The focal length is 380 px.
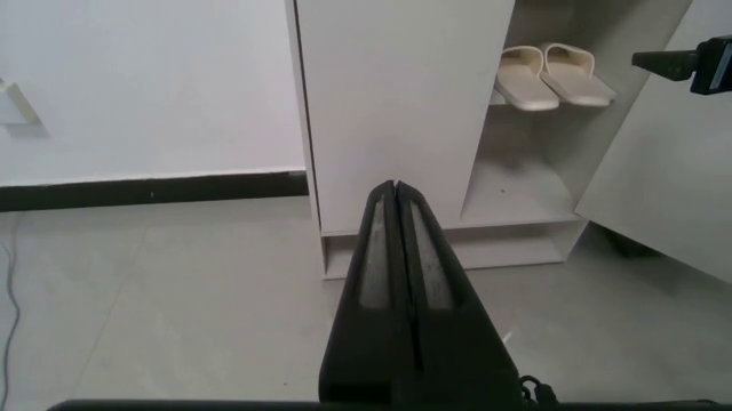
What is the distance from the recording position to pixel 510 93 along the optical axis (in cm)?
49.3

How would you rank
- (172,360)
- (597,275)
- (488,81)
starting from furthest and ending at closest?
(597,275), (172,360), (488,81)

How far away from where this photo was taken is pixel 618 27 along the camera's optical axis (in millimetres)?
509

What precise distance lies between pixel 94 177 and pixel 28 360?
0.340 m

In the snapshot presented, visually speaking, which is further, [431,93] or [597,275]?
[597,275]

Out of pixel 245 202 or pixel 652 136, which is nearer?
pixel 652 136

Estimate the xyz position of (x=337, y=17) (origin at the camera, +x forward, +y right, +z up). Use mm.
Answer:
(365, -22, 191)

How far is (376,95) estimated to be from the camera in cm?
42.8

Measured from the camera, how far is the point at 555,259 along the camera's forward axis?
2.326 feet

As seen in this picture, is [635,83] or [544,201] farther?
[544,201]

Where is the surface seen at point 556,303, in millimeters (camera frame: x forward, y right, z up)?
(653, 346, -162)

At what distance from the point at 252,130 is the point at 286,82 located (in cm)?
11.9

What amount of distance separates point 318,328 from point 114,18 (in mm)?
576

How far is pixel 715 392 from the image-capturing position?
21.64 inches

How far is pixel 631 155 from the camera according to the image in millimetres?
511

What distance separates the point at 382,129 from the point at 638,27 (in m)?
0.362

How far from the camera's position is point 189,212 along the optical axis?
77.2 cm

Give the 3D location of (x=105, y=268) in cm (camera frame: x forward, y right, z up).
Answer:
(68.1, -46.7, -10.5)

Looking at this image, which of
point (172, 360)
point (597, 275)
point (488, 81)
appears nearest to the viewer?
point (488, 81)

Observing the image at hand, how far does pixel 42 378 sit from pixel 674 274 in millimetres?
1089

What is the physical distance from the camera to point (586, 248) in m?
0.735

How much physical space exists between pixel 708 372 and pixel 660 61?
1.799 feet

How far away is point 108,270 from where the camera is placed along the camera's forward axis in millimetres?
680
